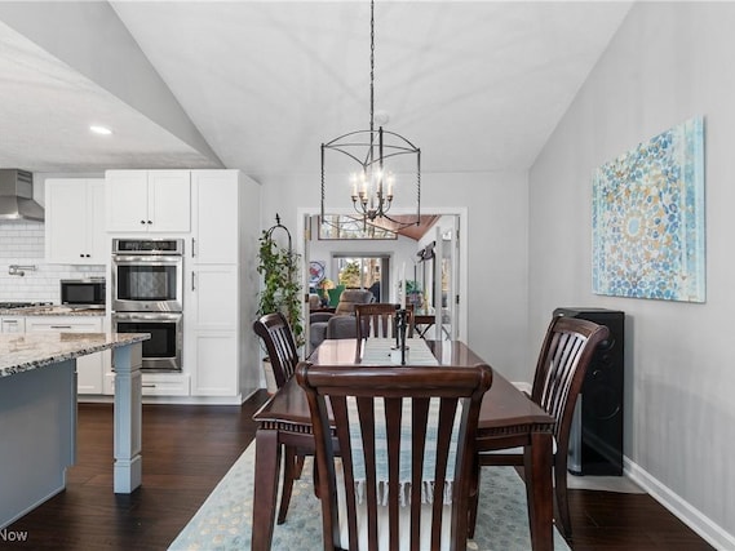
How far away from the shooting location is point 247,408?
13.8ft

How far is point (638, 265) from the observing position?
2.69m

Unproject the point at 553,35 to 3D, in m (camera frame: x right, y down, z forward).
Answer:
(1.28, -1.65, 3.21)

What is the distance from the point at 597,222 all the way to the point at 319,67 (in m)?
2.30

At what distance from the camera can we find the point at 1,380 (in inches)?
85.8

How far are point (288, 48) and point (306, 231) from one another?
81.2 inches

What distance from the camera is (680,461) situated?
238 cm

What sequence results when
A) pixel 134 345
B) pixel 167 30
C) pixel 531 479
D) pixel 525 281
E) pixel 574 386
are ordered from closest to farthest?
pixel 531 479
pixel 574 386
pixel 134 345
pixel 167 30
pixel 525 281

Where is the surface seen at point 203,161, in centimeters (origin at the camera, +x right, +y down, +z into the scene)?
(-158, -109, 452)

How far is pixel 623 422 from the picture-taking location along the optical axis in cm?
290

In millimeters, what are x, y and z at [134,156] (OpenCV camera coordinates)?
(-2126, -1086, 4295)

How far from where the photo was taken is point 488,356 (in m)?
4.88

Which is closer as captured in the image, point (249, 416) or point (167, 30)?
point (167, 30)

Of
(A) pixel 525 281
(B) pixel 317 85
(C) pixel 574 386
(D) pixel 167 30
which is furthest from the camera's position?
(A) pixel 525 281

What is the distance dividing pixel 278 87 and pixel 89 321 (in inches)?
106

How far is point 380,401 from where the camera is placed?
1.87m

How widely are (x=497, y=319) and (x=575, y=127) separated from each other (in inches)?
79.7

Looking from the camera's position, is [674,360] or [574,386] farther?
[674,360]

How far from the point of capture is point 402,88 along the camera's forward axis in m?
3.71

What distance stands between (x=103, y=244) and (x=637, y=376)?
181 inches

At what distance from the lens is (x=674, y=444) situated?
242 centimetres

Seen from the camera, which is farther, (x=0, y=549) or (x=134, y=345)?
(x=134, y=345)

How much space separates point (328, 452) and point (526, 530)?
1.48 meters
